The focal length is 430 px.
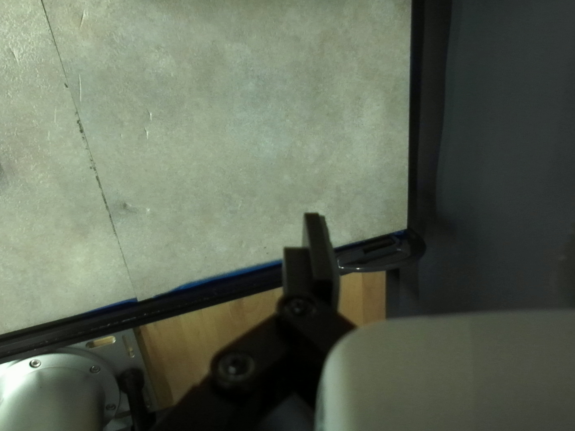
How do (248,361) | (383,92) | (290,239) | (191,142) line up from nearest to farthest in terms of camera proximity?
(248,361)
(191,142)
(383,92)
(290,239)

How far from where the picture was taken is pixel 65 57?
32.1 cm

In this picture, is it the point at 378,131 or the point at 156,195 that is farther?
the point at 378,131

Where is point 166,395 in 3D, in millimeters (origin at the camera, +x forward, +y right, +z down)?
(488, -141, 210)

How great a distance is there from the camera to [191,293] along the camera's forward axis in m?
0.434

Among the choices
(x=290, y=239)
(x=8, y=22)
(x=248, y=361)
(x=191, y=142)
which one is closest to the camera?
(x=248, y=361)

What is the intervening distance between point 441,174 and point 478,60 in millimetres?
136

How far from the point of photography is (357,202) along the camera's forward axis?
462mm

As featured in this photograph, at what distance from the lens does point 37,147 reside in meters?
0.340

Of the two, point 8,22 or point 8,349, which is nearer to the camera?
point 8,22

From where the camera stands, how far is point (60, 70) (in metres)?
0.323

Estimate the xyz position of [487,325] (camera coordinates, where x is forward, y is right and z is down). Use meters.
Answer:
(0.081, 0.037, 0.020)

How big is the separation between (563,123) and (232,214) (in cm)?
29.6

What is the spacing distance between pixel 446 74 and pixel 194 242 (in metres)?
0.325

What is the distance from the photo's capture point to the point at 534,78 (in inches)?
14.89

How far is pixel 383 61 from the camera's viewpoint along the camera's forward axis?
0.408 meters

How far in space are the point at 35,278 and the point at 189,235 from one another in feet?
0.477

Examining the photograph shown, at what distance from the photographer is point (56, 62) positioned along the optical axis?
32.0cm

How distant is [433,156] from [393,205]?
89 mm

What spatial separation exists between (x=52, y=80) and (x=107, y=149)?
0.066 metres

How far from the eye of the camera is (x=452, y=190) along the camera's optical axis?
50.6cm

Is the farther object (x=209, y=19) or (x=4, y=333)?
(x=4, y=333)

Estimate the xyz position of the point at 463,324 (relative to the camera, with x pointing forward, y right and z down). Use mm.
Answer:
(81, 33, 20)
